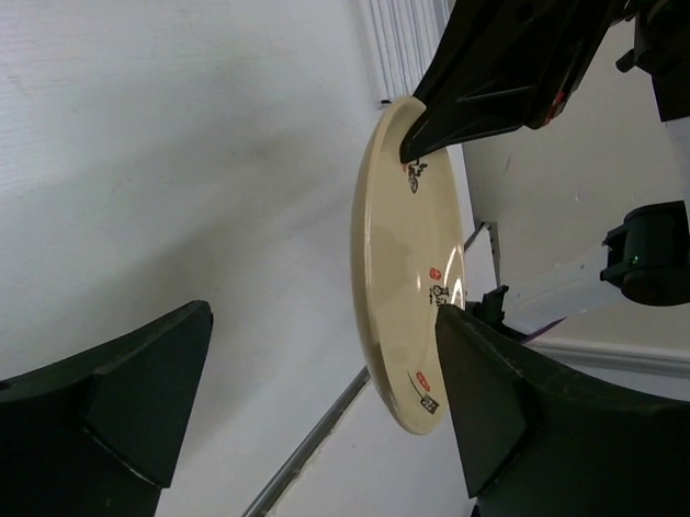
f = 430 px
In this image, the depth of the cream plate seen at (x=399, y=271) is roughly 0.21 m.
The surface at (x=348, y=309) appears at a camera distance of 0.53 m.
The surface at (x=640, y=323) sits deeper in the scene than the surface at (x=648, y=439), by 0.83 m.
